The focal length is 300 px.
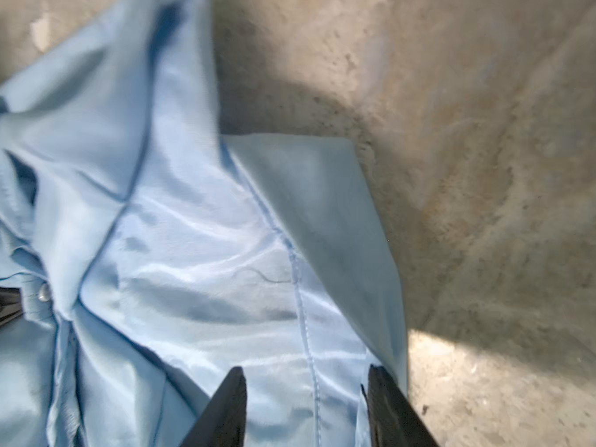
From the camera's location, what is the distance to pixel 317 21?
0.311 feet

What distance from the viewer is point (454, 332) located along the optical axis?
0.101 metres

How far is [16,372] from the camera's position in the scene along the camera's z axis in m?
0.192

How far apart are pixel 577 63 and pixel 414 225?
0.056 meters

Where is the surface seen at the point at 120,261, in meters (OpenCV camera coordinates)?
(-0.079, 0.016, 0.136)

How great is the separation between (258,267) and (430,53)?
3.51 inches

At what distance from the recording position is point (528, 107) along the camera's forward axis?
3.02 inches

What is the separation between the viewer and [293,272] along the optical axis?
116 millimetres

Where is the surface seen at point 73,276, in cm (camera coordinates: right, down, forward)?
(-11.1, 2.4, 15.1)

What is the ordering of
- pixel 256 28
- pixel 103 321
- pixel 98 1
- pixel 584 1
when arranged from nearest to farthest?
pixel 584 1 → pixel 256 28 → pixel 98 1 → pixel 103 321

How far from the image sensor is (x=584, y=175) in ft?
0.247

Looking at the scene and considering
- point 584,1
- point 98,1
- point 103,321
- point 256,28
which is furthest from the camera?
point 103,321

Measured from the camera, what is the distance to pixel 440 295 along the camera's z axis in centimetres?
10.0

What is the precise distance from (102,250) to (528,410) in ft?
0.573

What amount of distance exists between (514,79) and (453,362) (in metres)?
0.086

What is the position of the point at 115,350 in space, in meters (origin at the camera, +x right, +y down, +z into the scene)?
(-0.096, 0.062, 0.162)

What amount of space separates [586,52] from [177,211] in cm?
12.8

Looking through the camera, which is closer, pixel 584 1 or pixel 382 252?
pixel 584 1

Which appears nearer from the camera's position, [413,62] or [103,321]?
[413,62]

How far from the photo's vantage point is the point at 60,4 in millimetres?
147

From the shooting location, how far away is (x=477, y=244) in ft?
0.299

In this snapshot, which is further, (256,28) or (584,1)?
(256,28)

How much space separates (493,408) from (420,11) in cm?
12.2
